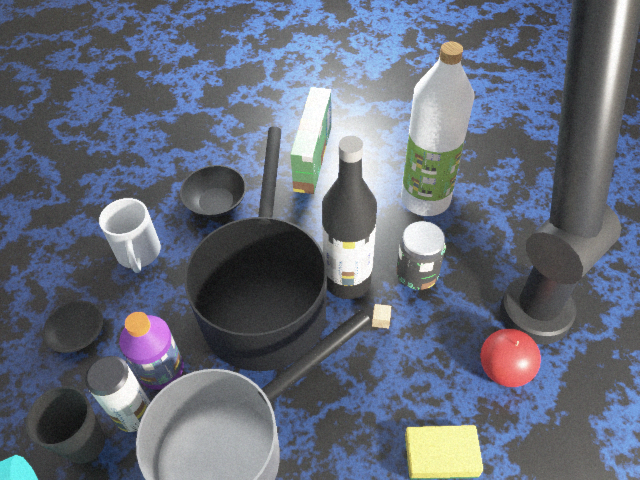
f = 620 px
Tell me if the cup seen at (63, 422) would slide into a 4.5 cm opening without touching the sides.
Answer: No.
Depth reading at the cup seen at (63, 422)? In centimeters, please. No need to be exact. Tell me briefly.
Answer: Roughly 83 cm.
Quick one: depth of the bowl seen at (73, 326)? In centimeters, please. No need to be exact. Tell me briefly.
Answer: Approximately 95 cm.
